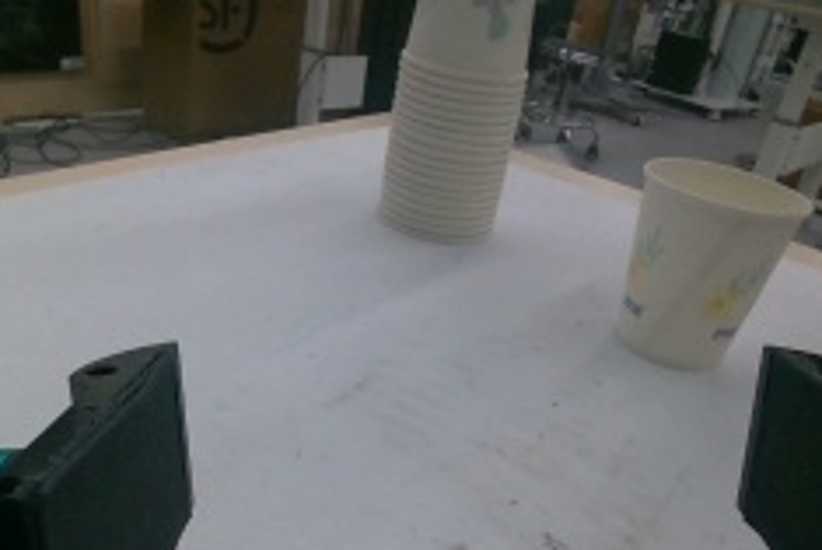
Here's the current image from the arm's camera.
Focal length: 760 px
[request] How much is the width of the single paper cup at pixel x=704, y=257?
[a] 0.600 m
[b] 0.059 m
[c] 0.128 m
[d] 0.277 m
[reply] b
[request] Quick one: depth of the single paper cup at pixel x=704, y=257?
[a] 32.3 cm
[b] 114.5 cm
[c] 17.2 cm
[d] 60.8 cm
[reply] a
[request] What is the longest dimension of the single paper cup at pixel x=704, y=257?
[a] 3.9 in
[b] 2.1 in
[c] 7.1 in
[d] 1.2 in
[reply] a
